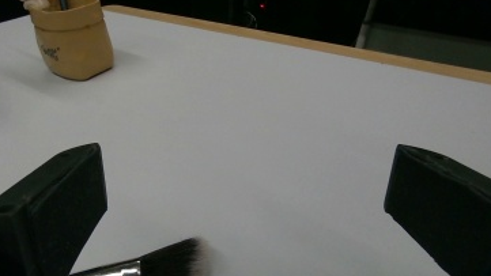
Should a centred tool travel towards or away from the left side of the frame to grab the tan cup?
towards
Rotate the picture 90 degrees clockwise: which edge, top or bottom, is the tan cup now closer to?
top
